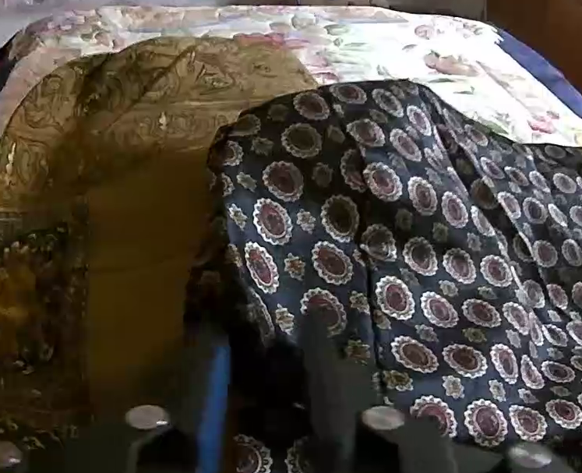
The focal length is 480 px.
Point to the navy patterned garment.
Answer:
(512,248)

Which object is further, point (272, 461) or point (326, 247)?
point (326, 247)

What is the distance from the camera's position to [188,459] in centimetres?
7.3

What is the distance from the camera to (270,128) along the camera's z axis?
171mm

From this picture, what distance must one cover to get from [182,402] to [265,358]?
40 mm

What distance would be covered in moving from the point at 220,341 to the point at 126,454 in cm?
3.8

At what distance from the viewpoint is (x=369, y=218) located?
0.161 metres

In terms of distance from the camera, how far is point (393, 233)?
16.1 cm

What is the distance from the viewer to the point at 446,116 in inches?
8.40

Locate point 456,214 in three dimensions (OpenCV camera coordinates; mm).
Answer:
(63, -8, 177)

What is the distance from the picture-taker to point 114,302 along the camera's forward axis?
0.166 meters

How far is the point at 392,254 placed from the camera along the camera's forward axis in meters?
0.157

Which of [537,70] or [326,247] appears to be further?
[537,70]

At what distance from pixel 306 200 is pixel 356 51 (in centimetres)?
98.8

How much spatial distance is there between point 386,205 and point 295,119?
0.046m

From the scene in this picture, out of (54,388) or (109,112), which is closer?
(54,388)

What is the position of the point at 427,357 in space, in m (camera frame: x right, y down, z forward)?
(0.041, 0.036, 0.138)

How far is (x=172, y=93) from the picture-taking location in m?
0.226
